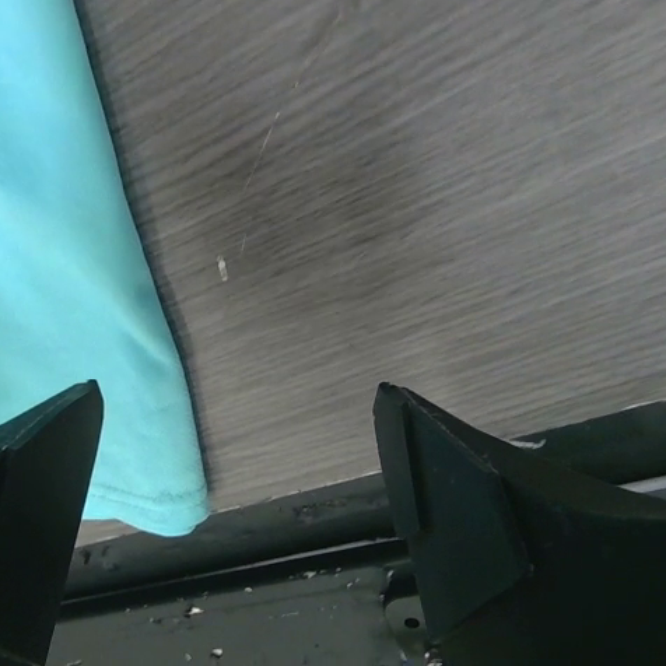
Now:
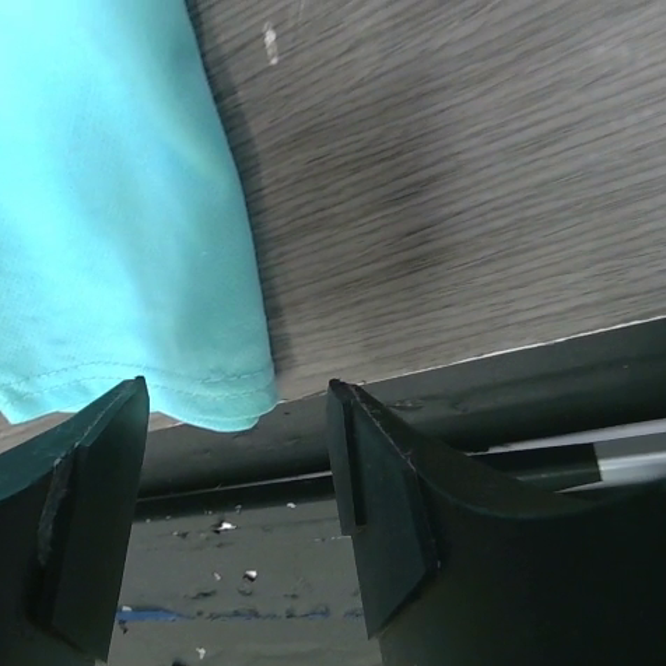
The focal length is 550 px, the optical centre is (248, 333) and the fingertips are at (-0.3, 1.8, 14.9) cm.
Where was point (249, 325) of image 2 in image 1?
[187, 457]
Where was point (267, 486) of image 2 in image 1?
[228, 574]
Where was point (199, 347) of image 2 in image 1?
[150, 474]
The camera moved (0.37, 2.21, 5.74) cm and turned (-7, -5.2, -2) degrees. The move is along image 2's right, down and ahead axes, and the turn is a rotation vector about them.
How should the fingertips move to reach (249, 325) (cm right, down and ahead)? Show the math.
In image 1: (187, 457)
Lens distortion: small
With the camera's turn undone = (187, 457) rotated by (7, 5.2, 2) degrees = (235, 386)
Disparity in y = 386 - 325 = 61 px
Pixels from centre = 386 - 333 = 53 px
Depth = (focal length * move down - pixels from centre * move ahead) / disparity = (550 * 2.21 - 53 * 5.74) / 61 = (1215.5 - 304.22) / 61 = 911.28 / 61 = 14.9 cm
Right of the camera = (x - centre x) * depth / focal length = (249 - 248) * 14.9 / 550 = 0.0 cm
Down from the camera = (y - centre y) * depth / focal length = (325 - 333) * 14.9 / 550 = -0.2 cm
Offset = (right, down, depth) - fingertips = (0.0, -0.2, 14.9) - (-0.3, 1.8, 14.9) = (0.3, -2.0, 0.0) cm
Would closing now pinch that exact spot? no
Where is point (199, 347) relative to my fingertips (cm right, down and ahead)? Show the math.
In image 1: (150, 474)
Lens distortion: small
With the camera's turn undone = (150, 474) rotated by (7, 5.2, 2) degrees = (199, 400)
Disparity in y = 400 - 347 = 53 px
Pixels from centre = 400 - 333 = 67 px
Depth = (focal length * move down - pixels from centre * move ahead) / disparity = (550 * 2.21 - 67 * 5.74) / 53 = (1215.5 - 384.58) / 53 = 830.92 / 53 = 15.7 cm
Right of the camera = (x - centre x) * depth / focal length = (199 - 248) * 15.7 / 550 = -1.4 cm
Down from the camera = (y - centre y) * depth / focal length = (347 - 333) * 15.7 / 550 = 0.4 cm
Offset = (right, down, depth) - fingertips = (-1.4, 0.4, 15.7) - (-0.3, 1.8, 14.9) = (-1.1, -1.4, 0.8) cm
Would closing now pinch that exact spot? no
